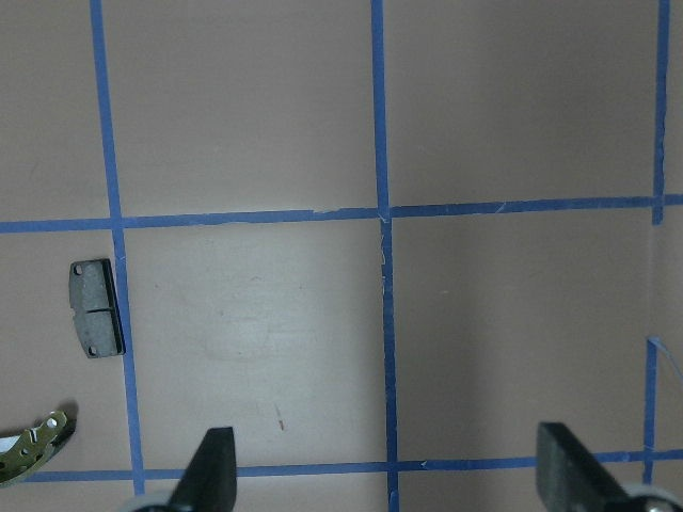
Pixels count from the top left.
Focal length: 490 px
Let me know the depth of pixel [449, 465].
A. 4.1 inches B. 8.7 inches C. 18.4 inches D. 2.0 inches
C. 18.4 inches
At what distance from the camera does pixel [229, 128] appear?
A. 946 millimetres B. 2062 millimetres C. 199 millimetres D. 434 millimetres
D. 434 millimetres
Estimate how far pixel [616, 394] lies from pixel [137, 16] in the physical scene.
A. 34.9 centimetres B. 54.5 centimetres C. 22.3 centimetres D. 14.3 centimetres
B. 54.5 centimetres
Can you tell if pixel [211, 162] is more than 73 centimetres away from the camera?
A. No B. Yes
A. No
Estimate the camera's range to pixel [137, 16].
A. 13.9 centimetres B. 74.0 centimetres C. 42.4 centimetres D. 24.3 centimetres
C. 42.4 centimetres
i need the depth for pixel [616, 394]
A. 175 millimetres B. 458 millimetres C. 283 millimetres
B. 458 millimetres
